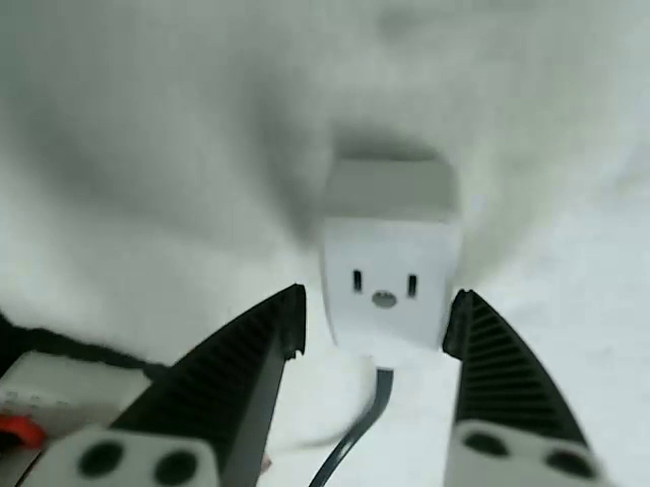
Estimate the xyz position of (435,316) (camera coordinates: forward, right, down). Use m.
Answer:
(0.112, 0.028, 0.019)

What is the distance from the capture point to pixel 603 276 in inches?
4.71

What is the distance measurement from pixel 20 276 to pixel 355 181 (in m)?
0.128

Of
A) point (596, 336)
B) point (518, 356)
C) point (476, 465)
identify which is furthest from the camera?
point (596, 336)

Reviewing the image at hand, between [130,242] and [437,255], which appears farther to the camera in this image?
[130,242]

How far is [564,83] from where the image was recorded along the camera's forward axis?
0.095m

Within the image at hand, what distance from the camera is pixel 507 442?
2.98 inches

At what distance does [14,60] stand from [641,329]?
0.178 metres

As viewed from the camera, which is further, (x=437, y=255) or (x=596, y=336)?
(x=596, y=336)

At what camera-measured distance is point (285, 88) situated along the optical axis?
4.26 inches

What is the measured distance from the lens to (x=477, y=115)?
104 mm

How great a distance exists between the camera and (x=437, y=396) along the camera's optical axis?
16.5cm

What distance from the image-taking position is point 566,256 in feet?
0.389

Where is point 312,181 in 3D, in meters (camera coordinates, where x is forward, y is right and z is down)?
(0.122, -0.002, -0.015)

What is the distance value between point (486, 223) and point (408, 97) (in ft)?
0.125

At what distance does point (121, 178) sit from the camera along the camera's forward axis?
5.14 inches

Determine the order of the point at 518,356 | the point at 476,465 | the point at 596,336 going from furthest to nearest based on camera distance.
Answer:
the point at 596,336
the point at 518,356
the point at 476,465

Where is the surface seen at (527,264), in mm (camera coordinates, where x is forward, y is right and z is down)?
(123, 55, 7)

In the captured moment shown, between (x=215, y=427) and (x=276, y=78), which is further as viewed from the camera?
(x=276, y=78)

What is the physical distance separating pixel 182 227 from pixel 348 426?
0.106m

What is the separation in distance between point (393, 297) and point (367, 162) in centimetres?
3.3

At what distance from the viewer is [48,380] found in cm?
17.6

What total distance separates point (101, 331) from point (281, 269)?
0.082m
